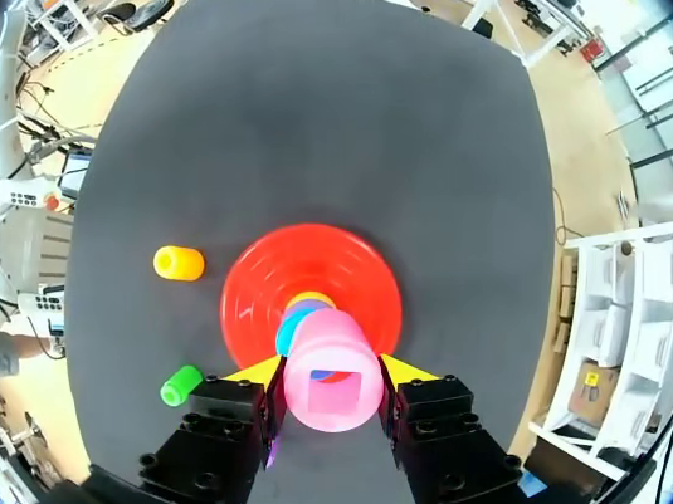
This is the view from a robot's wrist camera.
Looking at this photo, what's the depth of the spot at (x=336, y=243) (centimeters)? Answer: 23.7
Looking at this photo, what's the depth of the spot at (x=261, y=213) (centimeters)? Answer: 25.4
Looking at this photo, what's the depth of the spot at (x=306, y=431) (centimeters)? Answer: 23.8
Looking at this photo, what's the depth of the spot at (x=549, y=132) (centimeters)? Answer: 111.5
